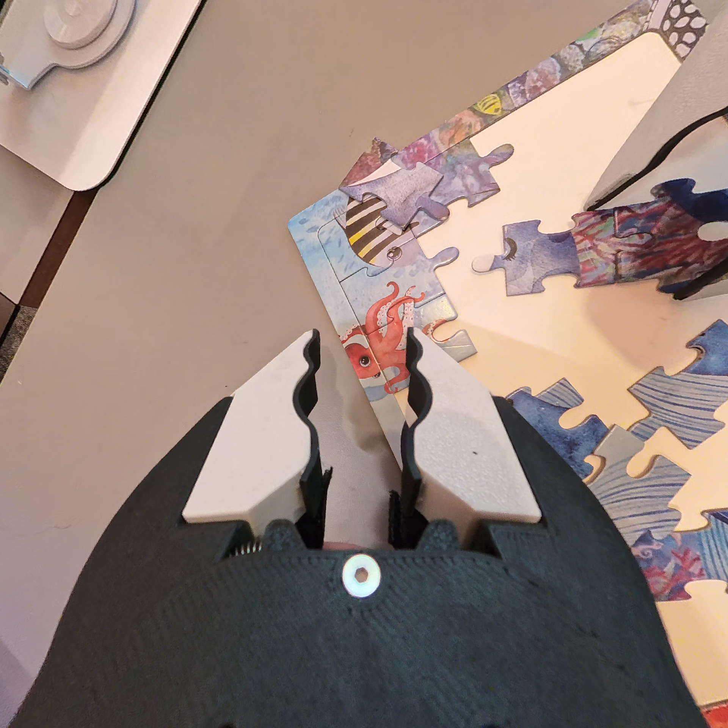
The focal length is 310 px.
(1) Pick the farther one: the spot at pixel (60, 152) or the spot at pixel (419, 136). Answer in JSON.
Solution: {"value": "spot at pixel (60, 152)"}
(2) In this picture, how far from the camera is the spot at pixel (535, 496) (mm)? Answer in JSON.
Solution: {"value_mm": 65}
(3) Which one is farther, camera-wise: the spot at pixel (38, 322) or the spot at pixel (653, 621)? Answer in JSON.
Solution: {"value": "spot at pixel (38, 322)"}
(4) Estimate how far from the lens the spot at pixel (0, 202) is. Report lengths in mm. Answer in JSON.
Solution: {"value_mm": 234}
